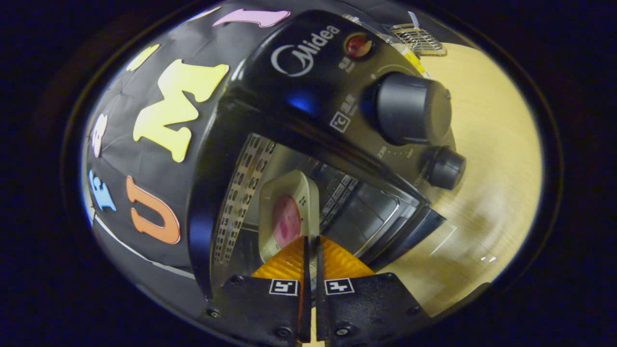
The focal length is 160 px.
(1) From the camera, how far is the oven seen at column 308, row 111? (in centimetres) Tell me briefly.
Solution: About 4.5cm.
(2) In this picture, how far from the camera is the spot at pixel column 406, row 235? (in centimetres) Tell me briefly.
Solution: 13.2cm.
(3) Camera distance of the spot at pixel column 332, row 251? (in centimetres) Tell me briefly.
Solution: Roughly 10.7cm.
